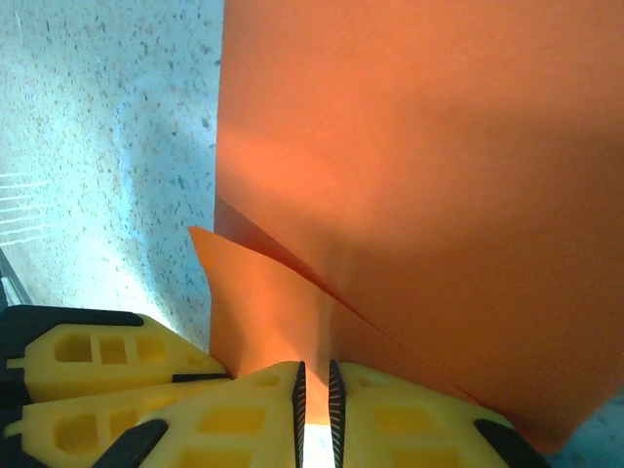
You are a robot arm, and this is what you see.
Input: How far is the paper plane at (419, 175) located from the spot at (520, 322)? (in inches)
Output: Around 1.2 in
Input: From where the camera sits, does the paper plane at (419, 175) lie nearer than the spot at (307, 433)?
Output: Yes
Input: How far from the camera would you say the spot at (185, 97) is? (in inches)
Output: Around 4.5 in
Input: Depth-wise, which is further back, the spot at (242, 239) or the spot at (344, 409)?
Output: The spot at (242, 239)
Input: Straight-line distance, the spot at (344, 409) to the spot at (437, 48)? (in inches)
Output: Around 2.5 in
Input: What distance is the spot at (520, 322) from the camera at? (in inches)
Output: Around 2.4 in
